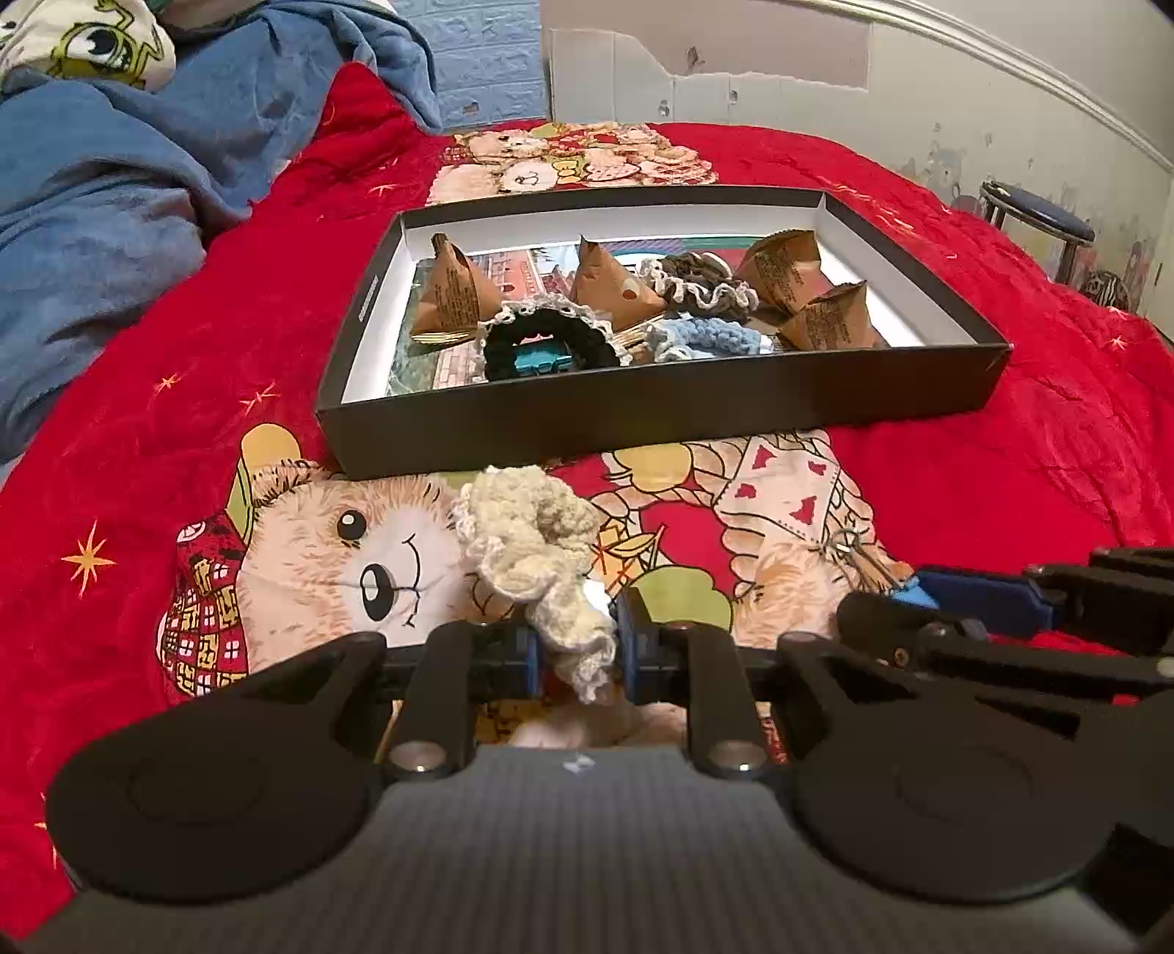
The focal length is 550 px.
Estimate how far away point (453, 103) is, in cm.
81.0
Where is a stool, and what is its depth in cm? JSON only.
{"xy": [996, 197], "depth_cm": 78.8}
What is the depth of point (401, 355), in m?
0.262
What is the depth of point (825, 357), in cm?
19.6
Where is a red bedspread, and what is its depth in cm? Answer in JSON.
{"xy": [230, 356], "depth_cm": 27.5}
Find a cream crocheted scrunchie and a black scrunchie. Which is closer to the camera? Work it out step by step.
Cream crocheted scrunchie: pixel (527, 534), depth ≈ 12.3 cm
Black scrunchie: pixel (585, 343), depth ≈ 23.8 cm
Compare the depths: 12.3 < 23.8
Closer: cream crocheted scrunchie
